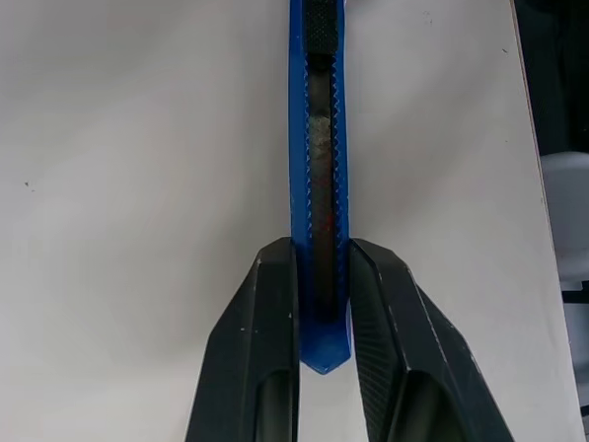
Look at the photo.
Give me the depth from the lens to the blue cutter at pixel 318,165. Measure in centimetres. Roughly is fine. About 9 cm.
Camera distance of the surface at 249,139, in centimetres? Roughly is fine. That's 10 cm.
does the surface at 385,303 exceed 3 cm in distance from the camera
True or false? True.
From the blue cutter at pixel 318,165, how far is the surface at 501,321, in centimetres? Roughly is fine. Somewhere around 7 cm.
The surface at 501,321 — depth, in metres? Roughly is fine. Approximately 0.11 m.
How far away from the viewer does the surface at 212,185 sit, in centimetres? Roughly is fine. The surface at 212,185 sits about 10 cm away.
